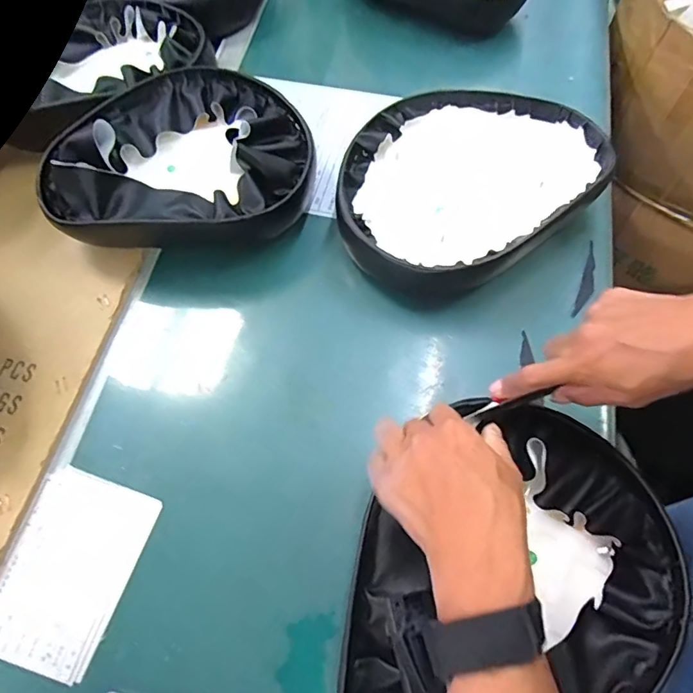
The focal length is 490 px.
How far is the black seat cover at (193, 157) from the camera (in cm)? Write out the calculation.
Edges: (40, 165), (315, 155)
Real size ≈ 30.5 cm
Size in pixels = √((315 - 40)² + (165 - 155)²) = 275 px
Depth = focal length × real size / size in pixels = 490 × 30.5 / 275 = 54.3 cm
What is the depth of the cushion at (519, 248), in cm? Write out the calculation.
Edges: (337, 182), (610, 182)
Real size ≈ 29.6 cm
Size in pixels = 610 - 337 = 273 px
Depth = focal length × real size / size in pixels = 490 × 29.6 / 273 = 53.1 cm
